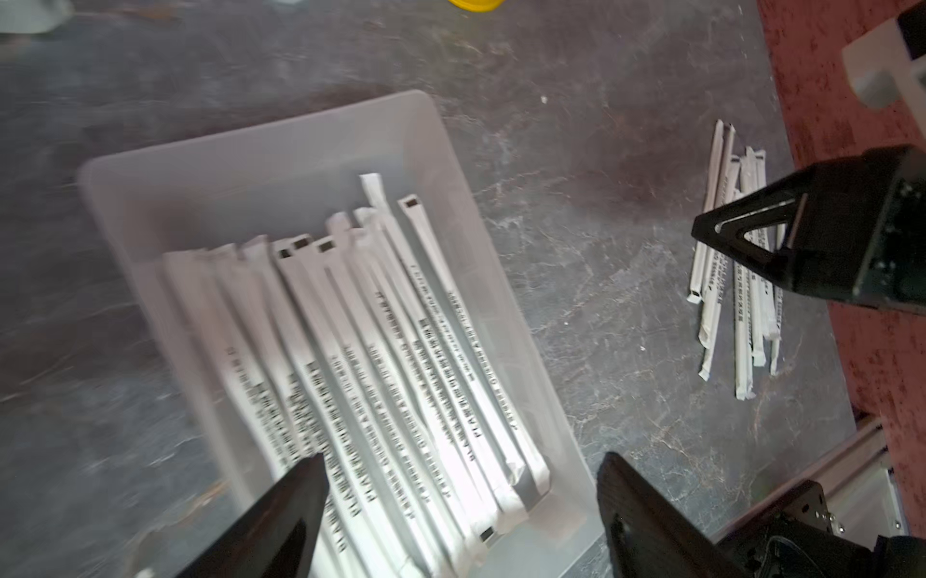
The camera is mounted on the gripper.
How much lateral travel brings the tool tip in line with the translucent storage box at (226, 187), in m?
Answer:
Left: 0.145 m.
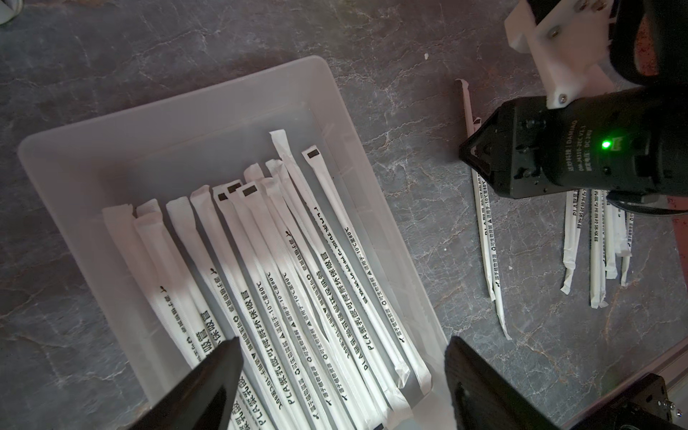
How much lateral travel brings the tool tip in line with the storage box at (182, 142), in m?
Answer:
Left: 0.123 m.
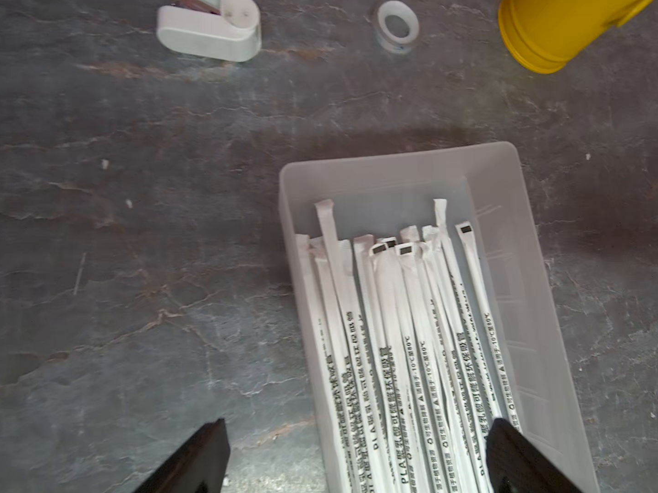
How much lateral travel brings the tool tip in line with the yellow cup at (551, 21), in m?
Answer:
Right: 0.177 m.
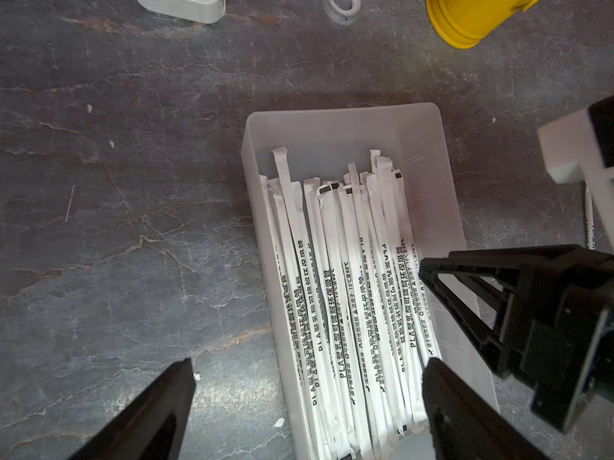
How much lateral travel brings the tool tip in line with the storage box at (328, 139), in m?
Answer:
Right: 0.022 m.
